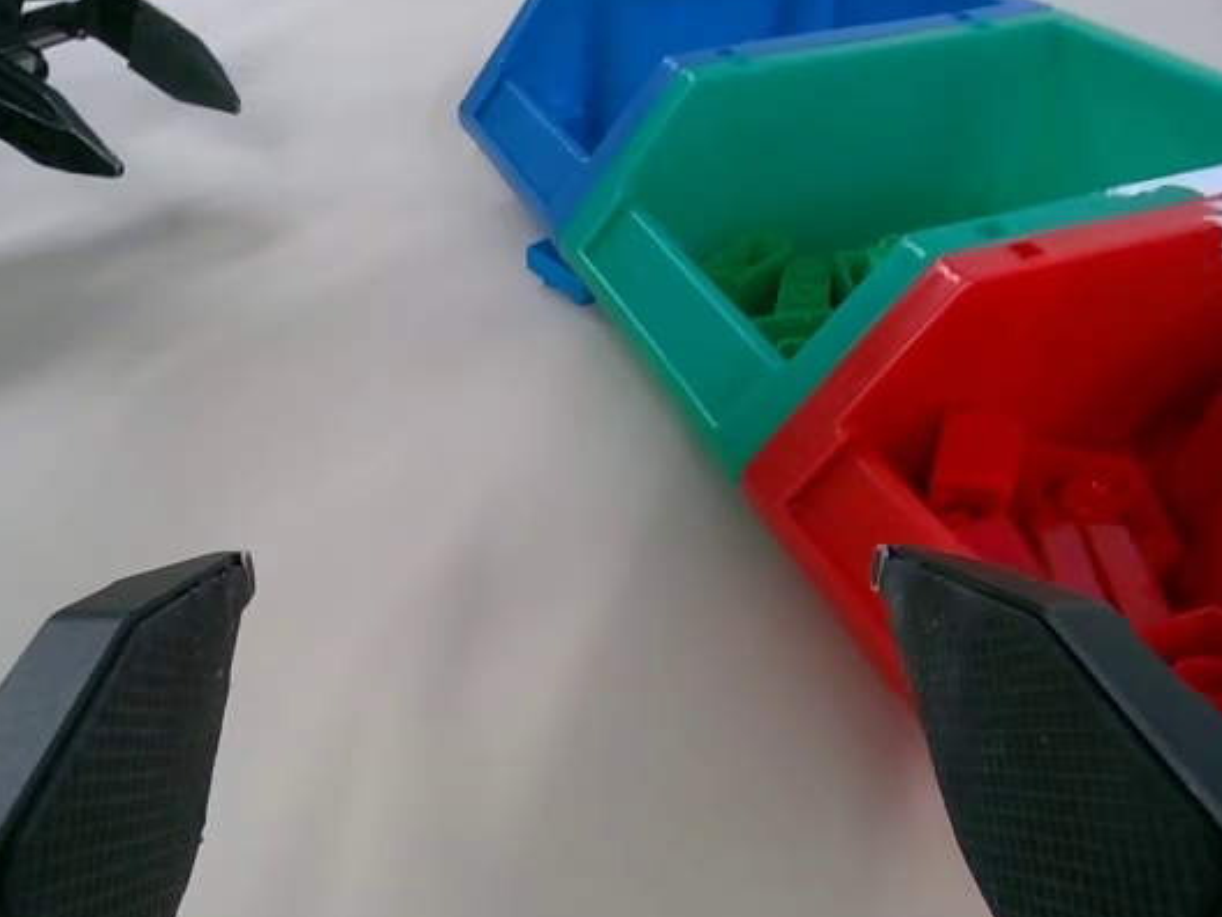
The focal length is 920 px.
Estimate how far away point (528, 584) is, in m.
0.243
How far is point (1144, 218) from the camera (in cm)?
21.0
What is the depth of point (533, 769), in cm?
20.5
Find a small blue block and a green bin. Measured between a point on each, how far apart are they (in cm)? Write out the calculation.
Small blue block: pixel (545, 262), depth ≈ 33.2 cm
Green bin: pixel (987, 130), depth ≈ 32.0 cm
Difference across the image ≈ 16.2 cm
Depth difference = 33.2 - 32.0 = 1.2 cm
Straight-line distance = sqrt(difference across the image^2 + depth difference^2) = sqrt(16.2^2 + 1.2^2) = 16.2 cm
